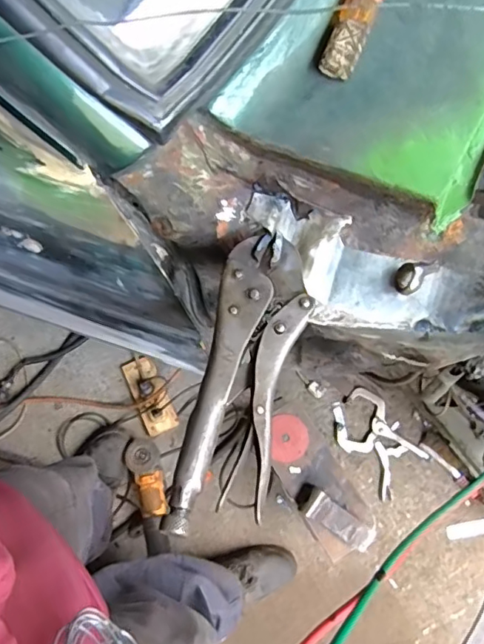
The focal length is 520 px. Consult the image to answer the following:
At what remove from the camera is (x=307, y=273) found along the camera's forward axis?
0.476 meters

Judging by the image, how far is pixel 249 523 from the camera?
1.304m

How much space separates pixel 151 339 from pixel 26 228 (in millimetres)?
161

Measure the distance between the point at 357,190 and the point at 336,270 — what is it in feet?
0.403

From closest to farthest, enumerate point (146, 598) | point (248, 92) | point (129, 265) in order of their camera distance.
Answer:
1. point (248, 92)
2. point (129, 265)
3. point (146, 598)

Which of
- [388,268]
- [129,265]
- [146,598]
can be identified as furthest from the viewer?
[146,598]

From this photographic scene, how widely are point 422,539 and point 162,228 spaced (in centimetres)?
121.8

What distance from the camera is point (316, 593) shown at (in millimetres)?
1270

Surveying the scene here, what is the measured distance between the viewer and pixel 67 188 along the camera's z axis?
37.1 centimetres

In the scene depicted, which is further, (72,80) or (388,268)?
(388,268)

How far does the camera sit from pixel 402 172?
0.353m

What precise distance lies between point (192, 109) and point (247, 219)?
8.5cm

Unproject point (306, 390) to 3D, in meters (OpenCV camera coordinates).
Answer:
(0.169, 0.182, 1.365)

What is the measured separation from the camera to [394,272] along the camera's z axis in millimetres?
488

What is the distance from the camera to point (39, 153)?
362 mm

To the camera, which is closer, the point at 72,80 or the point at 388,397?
the point at 72,80

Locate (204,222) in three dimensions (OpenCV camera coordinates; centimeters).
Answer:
(-2.7, -7.3, 38.8)

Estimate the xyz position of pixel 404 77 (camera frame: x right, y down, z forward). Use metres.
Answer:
(0.111, -0.168, 0.360)

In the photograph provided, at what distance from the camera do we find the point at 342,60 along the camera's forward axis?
350mm

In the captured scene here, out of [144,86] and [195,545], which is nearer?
[144,86]

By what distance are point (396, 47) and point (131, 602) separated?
0.753 metres

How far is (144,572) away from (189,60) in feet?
2.693

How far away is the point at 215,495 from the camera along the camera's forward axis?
1.324m
